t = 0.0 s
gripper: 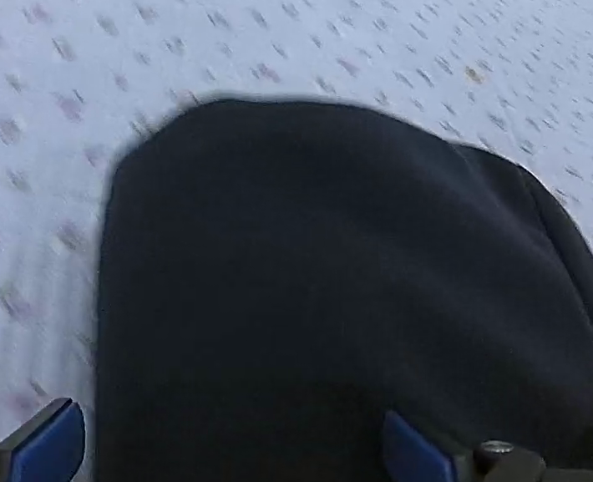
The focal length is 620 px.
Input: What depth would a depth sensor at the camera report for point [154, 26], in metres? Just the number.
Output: 0.350
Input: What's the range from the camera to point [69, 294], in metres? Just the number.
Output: 0.226
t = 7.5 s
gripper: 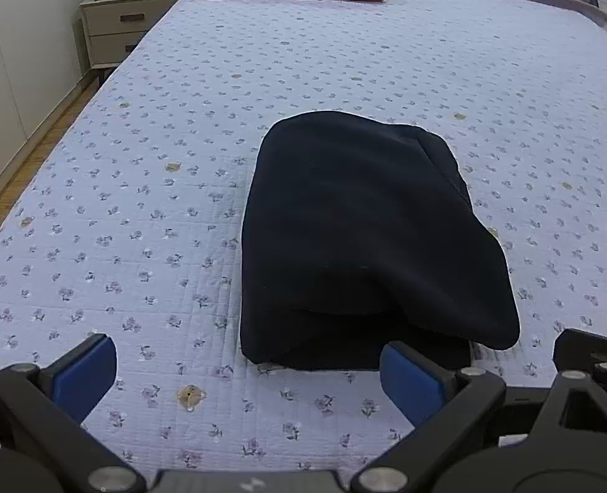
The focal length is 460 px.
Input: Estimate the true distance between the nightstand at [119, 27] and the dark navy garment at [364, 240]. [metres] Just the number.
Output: 1.779
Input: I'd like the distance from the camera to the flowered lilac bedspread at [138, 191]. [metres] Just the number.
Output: 0.535
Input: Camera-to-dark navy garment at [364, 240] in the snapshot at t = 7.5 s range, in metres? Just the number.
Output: 0.371
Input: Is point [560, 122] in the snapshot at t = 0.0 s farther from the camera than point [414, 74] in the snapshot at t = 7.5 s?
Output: no
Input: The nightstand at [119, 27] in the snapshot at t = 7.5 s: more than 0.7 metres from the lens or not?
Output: yes
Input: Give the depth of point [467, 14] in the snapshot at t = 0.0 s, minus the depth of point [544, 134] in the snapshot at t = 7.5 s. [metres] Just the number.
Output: -0.120
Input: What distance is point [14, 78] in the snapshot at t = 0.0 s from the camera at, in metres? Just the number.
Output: 0.277
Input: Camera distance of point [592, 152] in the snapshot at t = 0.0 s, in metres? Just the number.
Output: 0.527
